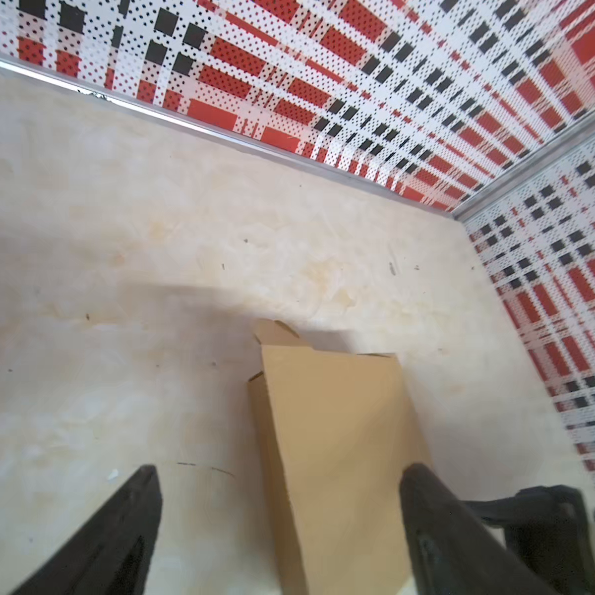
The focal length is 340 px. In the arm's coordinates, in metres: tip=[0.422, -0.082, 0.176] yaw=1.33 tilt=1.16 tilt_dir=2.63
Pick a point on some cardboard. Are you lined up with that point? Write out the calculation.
Cardboard: pixel (332, 410)
Spot straight below the gripper: (136, 522)
Error right in the picture ≈ 0.098 m
Error up in the picture ≈ 0.059 m
Picture right, in the arm's axes = (cos(yaw), sin(yaw)) = (cos(1.33), sin(1.33)) = (0.238, 0.971)
Picture up, in the arm's axes = (-sin(yaw), cos(yaw)) = (-0.971, 0.238)
Move = error right × picture right + error up × picture up = 0.098 × (0.238, 0.971) + 0.059 × (-0.971, 0.238) = (-0.034, 0.109) m
Target = tip + move = (0.422, -0.082) + (-0.034, 0.109) = (0.388, 0.027) m
Distance to move = √((-0.034)² + 0.109²) = 0.114 m
Lined up (within 0.02 m)? 0.114 ≥ 0.02, so no
